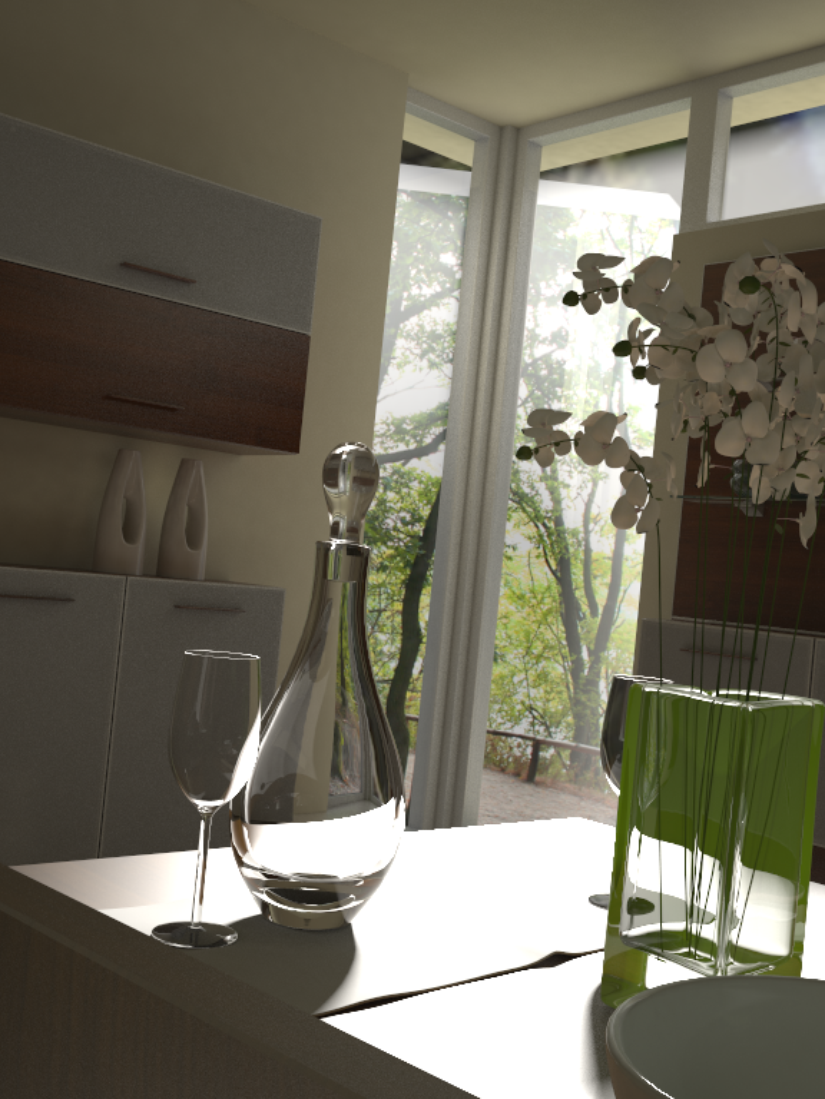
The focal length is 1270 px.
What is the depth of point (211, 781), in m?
1.007
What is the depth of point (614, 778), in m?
1.262
